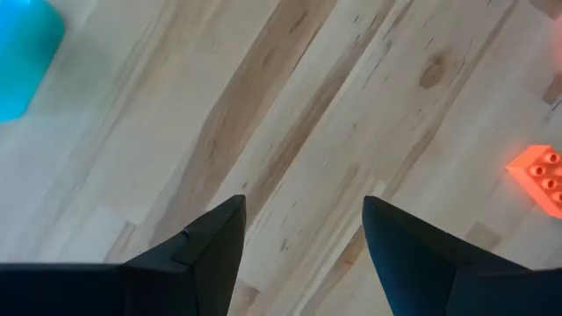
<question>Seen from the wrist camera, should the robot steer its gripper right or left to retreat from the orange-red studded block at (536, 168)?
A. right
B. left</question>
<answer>B</answer>
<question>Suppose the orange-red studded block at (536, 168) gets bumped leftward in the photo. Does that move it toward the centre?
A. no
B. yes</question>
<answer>B</answer>
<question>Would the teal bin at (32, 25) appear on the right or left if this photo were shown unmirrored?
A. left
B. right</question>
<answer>A</answer>
